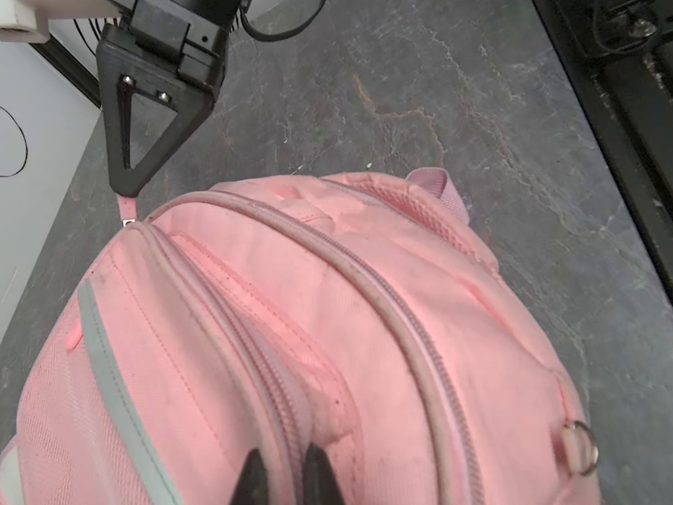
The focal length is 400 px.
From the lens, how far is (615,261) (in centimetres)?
25.4

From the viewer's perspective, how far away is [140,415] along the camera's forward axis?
0.116 meters

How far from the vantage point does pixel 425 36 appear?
16.39 inches

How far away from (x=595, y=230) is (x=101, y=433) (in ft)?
0.922

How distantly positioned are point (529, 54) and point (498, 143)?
0.287 ft

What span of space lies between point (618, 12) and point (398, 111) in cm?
16.8

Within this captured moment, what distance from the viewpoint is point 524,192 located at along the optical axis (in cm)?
29.5

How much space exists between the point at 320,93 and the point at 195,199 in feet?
1.034

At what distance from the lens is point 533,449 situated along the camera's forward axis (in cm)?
11.0

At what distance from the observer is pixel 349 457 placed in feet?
0.333

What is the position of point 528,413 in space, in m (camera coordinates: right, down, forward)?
(0.049, 0.039, 0.114)

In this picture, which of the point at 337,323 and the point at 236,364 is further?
the point at 337,323

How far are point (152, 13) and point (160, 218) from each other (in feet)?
0.322

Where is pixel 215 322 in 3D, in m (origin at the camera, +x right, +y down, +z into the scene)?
(-0.037, 0.020, 0.117)

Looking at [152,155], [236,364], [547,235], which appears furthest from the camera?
[547,235]

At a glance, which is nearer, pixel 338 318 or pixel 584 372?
pixel 338 318

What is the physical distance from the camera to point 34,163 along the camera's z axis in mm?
636

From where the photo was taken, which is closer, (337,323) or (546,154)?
(337,323)

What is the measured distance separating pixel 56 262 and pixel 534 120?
0.611 metres

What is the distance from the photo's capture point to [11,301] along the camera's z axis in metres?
0.568

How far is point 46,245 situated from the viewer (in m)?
0.582

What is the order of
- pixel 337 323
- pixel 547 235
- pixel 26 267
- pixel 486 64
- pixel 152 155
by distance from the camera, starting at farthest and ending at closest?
pixel 26 267 > pixel 486 64 > pixel 547 235 > pixel 152 155 > pixel 337 323

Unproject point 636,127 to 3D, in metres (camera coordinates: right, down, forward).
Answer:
(0.191, -0.077, 0.283)
